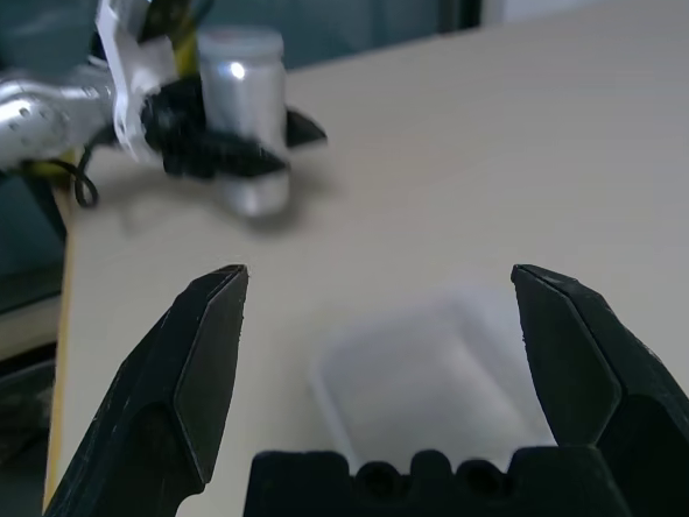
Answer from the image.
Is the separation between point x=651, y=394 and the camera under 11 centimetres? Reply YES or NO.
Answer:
YES
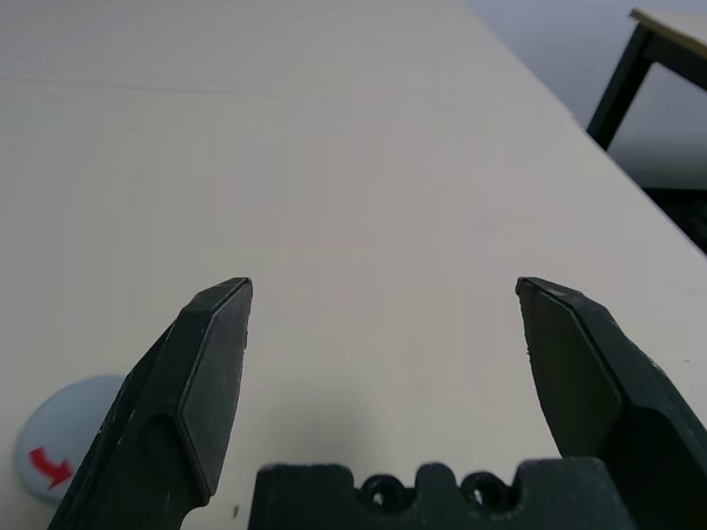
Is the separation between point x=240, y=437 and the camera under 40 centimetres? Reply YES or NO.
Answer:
YES
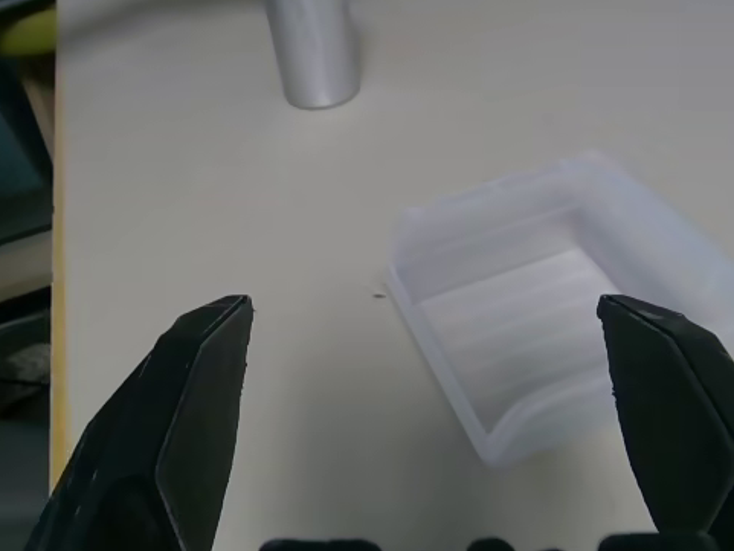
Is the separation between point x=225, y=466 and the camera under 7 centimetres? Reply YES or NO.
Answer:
NO
